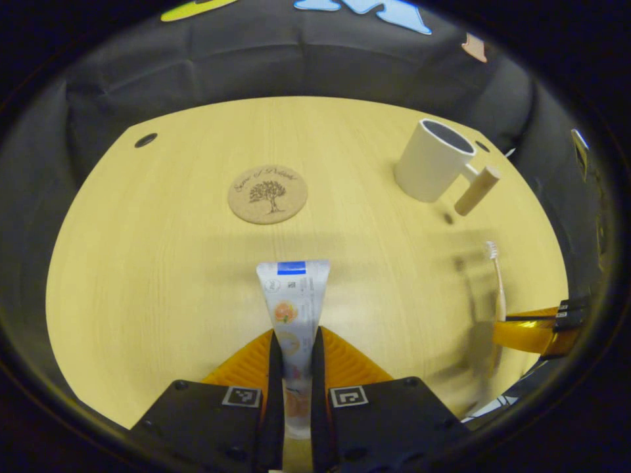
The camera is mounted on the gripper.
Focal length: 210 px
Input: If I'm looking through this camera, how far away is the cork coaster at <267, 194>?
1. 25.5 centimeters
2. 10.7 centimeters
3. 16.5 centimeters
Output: 1
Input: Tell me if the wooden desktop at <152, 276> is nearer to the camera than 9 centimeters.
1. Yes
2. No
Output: 2
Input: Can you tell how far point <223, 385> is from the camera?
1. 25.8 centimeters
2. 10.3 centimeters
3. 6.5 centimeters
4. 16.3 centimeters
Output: 3
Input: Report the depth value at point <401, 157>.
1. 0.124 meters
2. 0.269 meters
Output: 2
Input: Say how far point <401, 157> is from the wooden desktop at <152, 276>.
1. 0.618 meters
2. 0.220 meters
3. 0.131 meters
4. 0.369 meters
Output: 4
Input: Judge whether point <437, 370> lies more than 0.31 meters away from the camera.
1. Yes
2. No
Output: 2
